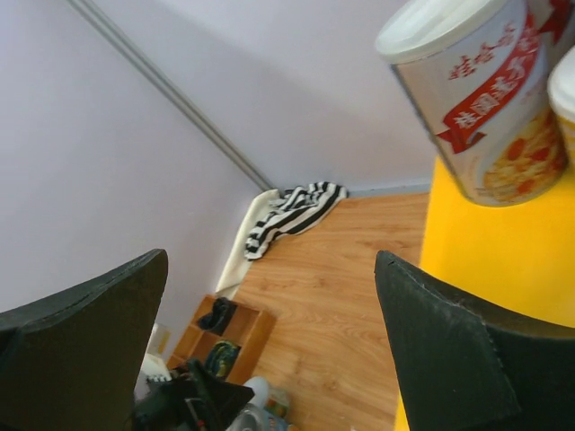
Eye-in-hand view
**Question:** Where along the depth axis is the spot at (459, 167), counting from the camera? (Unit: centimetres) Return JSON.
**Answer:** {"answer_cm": 20.5}

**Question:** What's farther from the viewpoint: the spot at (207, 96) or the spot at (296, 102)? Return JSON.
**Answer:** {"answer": "spot at (207, 96)"}

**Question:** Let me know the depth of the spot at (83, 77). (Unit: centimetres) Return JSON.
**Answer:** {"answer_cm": 78.4}

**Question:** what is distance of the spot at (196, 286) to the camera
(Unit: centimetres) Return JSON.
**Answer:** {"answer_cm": 95.4}

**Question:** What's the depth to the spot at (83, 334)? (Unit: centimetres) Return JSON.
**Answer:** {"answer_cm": 8.9}

